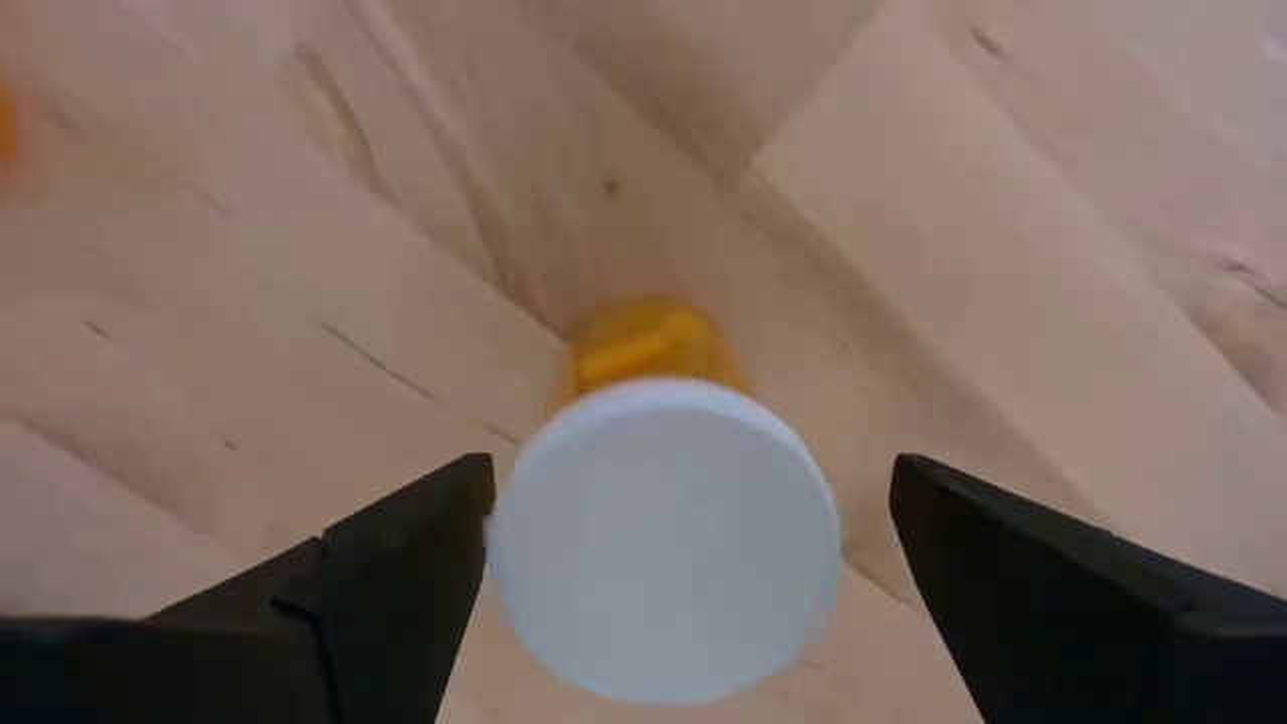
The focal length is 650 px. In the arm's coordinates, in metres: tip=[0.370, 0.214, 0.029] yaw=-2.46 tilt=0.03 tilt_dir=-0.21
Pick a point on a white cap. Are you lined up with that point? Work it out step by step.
White cap: pixel (664, 539)
Spot straight below the gripper: (702, 477)
Error right in the image ≈ -0.007 m
Error up in the image ≈ 0.008 m, ignoring height (the point only appears below the landing spot because of the viewpoint)
Image right, in the arm's axes = (cos(yaw), sin(yaw)) = (cos(-2.46), sin(-2.46)) = (-0.777, -0.630)
Image up, in the arm's axes = (-sin(yaw), cos(yaw)) = (0.630, -0.777)
Move = error right × image right + error up × image up = -0.007 × (-0.777, -0.630) + 0.008 × (0.630, -0.777) = (0.010, -0.002) m
Goal = tip + move = (0.370, 0.214) + (0.010, -0.002) = (0.380, 0.212) m
Distance to move = √(0.010² + (-0.002)²) = 0.010 m
Lined up (within 0.02 m)? 0.010 < 0.02, so yes
